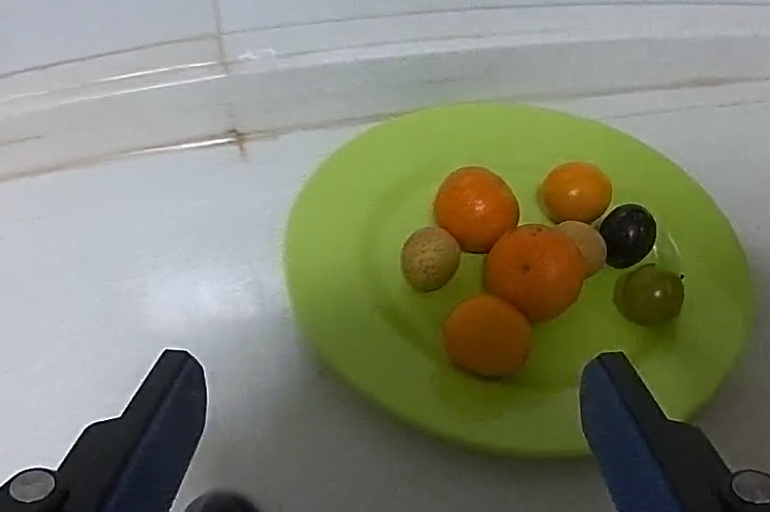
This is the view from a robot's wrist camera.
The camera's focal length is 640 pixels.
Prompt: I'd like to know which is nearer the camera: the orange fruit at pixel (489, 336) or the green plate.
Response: The orange fruit, by the look of it.

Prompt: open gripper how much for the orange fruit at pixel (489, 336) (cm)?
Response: 3.5 cm

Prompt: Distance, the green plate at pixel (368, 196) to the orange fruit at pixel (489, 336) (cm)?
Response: Close to 10.8 cm.

